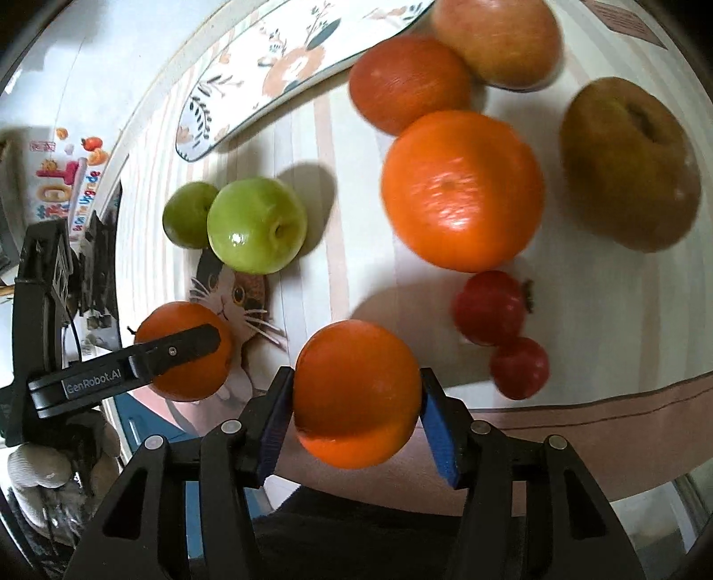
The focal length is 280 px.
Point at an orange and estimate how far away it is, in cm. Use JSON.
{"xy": [356, 393], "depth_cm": 8.7}
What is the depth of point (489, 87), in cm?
9.2
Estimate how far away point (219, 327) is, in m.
0.174
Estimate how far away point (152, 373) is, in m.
0.106
